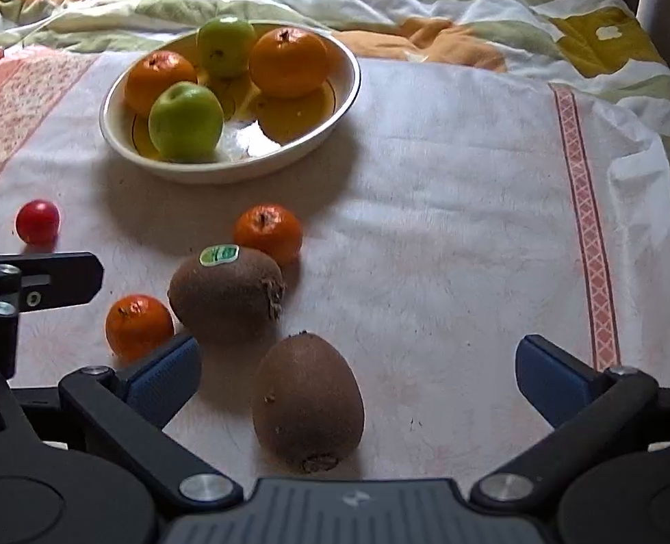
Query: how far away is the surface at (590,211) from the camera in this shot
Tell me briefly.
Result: About 31.1 cm from the camera.
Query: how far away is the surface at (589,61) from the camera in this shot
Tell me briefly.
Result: The depth is 71.0 cm.
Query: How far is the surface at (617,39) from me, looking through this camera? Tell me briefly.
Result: It's about 71.3 cm away.
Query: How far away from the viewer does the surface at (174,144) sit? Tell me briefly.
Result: It's about 31.7 cm away.
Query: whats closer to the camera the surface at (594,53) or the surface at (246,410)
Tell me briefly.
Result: The surface at (246,410) is closest.
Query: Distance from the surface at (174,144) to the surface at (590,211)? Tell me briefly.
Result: ~28.1 cm
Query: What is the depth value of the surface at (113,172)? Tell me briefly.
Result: I'd estimate 35.0 cm.
